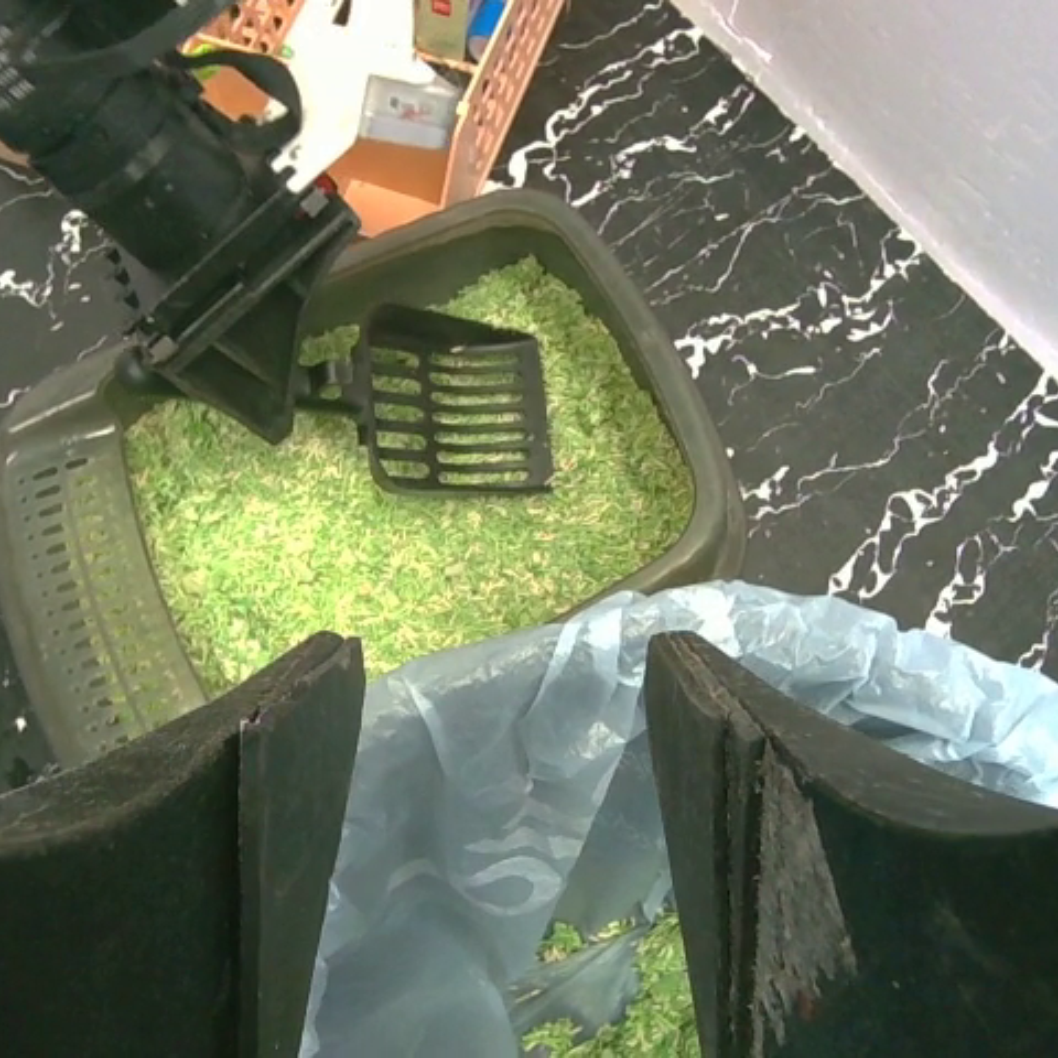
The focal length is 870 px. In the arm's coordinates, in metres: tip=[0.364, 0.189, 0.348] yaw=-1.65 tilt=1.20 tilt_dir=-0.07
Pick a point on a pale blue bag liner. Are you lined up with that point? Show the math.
Pale blue bag liner: pixel (503, 799)
Where the gripper would land if it went straight down: (482, 686)
Gap right in the image ≈ 0.005 m
Gap up in the image ≈ -0.025 m
Image right, in the arm's axes = (cos(yaw), sin(yaw)) = (cos(-1.65), sin(-1.65)) = (-0.079, -0.997)
Image up, in the arm's axes = (-sin(yaw), cos(yaw)) = (0.997, -0.079)
Move = gap right × image right + gap up × image up = 0.005 × (-0.079, -0.997) + (-0.025) × (0.997, -0.079) = (-0.025, -0.003) m
New position = tip + move = (0.364, 0.189) + (-0.025, -0.003) = (0.339, 0.186) m
Distance to move = √((-0.025)² + (-0.003)²) = 0.025 m
Lined up (within 0.02 m)? 0.025 ≥ 0.02, so no
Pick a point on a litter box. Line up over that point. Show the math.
Litter box: pixel (91, 633)
Where the gripper would land if it went straight down: (482, 686)
Gap right in the image ≈ -0.189 m
Gap up in the image ≈ 0.054 m
Image right, in the arm's axes = (cos(yaw), sin(yaw)) = (cos(-1.65), sin(-1.65)) = (-0.079, -0.997)
Image up, in the arm's axes = (-sin(yaw), cos(yaw)) = (0.997, -0.079)
Move = gap right × image right + gap up × image up = -0.189 × (-0.079, -0.997) + 0.054 × (0.997, -0.079) = (0.069, 0.184) m
New position = tip + move = (0.364, 0.189) + (0.069, 0.184) = (0.433, 0.373) m
Distance to move = √(0.069² + 0.184²) = 0.197 m
Lined up before moving (within 0.02 m)? 0.197 ≥ 0.02, so no
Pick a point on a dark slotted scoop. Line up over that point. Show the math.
Dark slotted scoop: pixel (448, 391)
Where the gripper would land if it went straight down: (482, 686)
Gap right in the image ≈ -0.025 m
Gap up in the image ≈ 0.193 m
Image right, in the arm's axes = (cos(yaw), sin(yaw)) = (cos(-1.65), sin(-1.65)) = (-0.079, -0.997)
Image up, in the arm's axes = (-sin(yaw), cos(yaw)) = (0.997, -0.079)
Move = gap right × image right + gap up × image up = -0.025 × (-0.079, -0.997) + 0.193 × (0.997, -0.079) = (0.194, 0.010) m
New position = tip + move = (0.364, 0.189) + (0.194, 0.010) = (0.558, 0.199) m
Distance to move = √(0.194² + 0.010²) = 0.194 m
Lined up before moving (within 0.02 m)? 0.194 ≥ 0.02, so no
